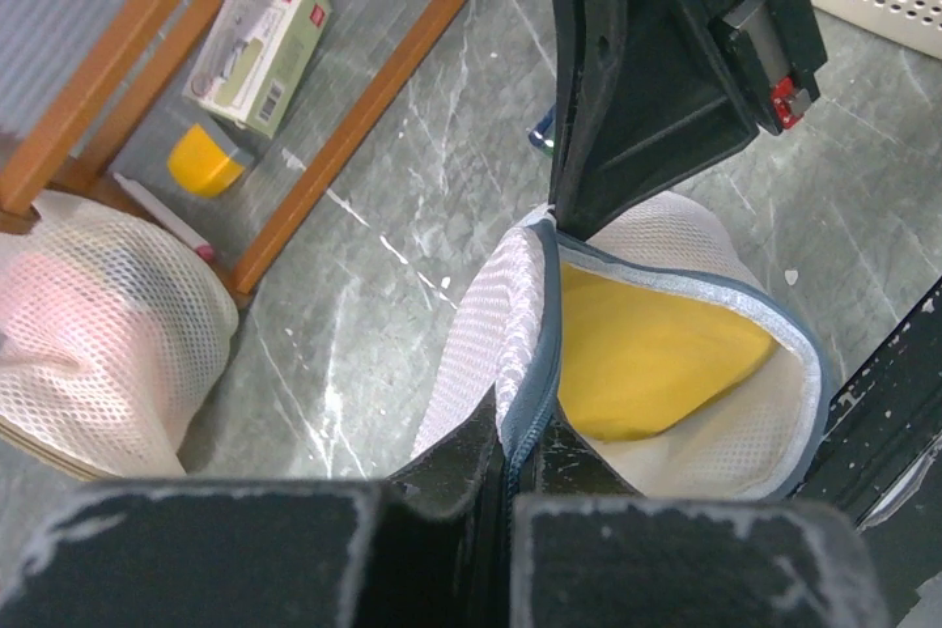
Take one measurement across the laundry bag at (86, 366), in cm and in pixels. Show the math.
True size ≈ 14.5 cm
Endpoints: (50, 461), (142, 221)
Size in pixels = sqrt((142 - 50)^2 + (461 - 221)^2) = 257 px
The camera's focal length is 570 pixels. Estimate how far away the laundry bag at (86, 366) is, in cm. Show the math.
Distance = focal length * true size / size in pixels = 570 * 14.5 / 257 = 32.2 cm
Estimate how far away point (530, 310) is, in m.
0.130
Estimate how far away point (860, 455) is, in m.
0.367
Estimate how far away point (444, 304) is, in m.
0.416
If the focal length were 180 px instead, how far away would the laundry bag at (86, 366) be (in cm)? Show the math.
Distance = focal length * true size / size in pixels = 180 * 14.5 / 257 = 10.2 cm
